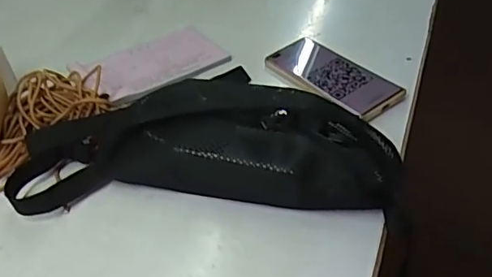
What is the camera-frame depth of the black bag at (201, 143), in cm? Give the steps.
Opposite edges: (9, 175), (401, 170)
Real size across the view ≈ 39.6 cm
Size in pixels = sqrt((401 - 9)^2 + (175 - 170)^2) = 392 px
Focal length ≈ 490 px
Distance from the camera = focal length * real size / size in pixels = 490 * 39.6 / 392 = 49.5 cm
